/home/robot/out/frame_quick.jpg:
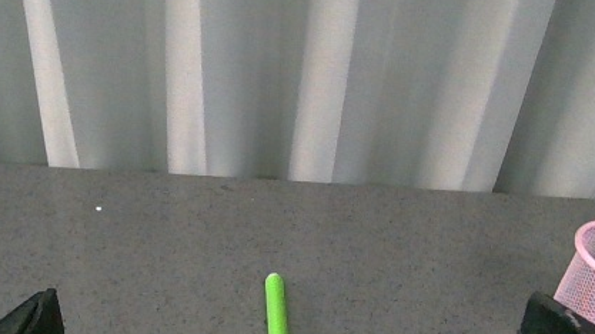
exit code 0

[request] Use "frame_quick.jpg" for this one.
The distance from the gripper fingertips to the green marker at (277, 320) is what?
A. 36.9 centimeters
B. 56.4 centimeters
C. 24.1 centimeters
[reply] A.
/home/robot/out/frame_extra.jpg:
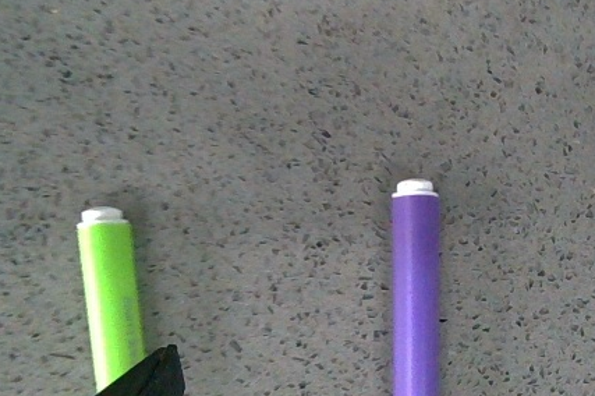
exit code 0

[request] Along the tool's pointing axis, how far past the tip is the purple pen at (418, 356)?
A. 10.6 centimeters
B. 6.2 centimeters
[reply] B.
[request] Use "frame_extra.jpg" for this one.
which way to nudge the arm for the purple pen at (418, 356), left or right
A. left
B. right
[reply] B.
